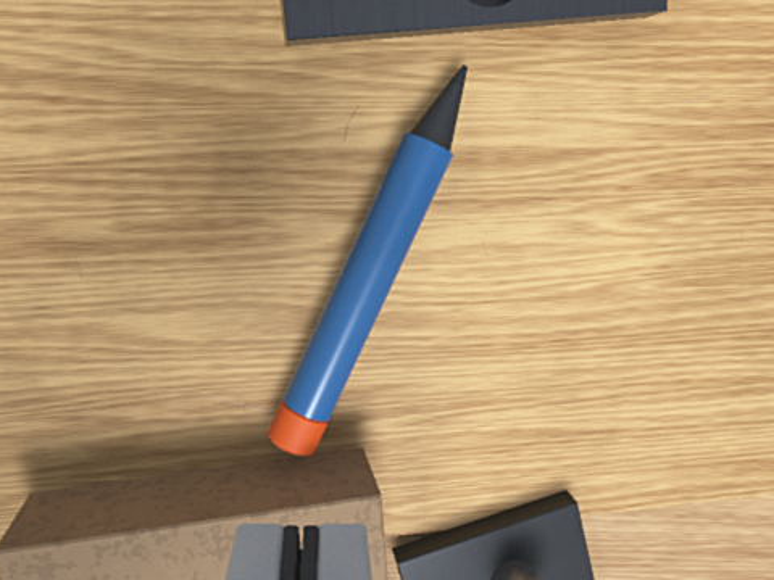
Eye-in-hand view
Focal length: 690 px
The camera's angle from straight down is 16 deg.
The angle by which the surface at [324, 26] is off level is 1 deg.
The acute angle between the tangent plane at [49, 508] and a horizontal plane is 90 deg.
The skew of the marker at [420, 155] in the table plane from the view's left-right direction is 65 deg.
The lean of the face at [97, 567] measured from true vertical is 90 deg.
